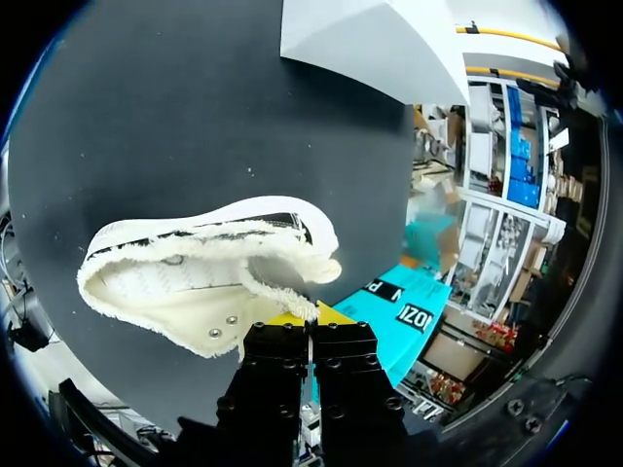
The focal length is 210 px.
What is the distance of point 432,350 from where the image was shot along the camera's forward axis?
2.798 meters

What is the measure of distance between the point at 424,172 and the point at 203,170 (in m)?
1.625

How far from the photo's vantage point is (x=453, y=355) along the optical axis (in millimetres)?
2481

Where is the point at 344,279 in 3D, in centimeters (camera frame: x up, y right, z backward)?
(-8.8, 5.9, -35.6)

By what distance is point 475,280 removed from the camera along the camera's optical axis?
1.549m

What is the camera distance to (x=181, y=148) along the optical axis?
0.147m

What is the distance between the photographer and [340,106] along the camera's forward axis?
24.2 centimetres

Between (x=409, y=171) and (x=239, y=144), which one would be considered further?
(x=409, y=171)

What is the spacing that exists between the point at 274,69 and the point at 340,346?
0.251m

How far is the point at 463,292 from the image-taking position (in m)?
1.749

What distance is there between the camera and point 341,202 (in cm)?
29.4

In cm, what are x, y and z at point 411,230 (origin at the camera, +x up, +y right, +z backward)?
(0.1, 81.0, -152.6)

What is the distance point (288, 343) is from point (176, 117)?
195 mm

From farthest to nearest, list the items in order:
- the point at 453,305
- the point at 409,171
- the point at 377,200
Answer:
the point at 453,305, the point at 409,171, the point at 377,200

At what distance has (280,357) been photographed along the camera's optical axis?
0.073 meters

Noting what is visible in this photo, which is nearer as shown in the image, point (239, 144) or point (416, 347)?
point (239, 144)

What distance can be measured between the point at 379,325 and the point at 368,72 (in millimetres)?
384
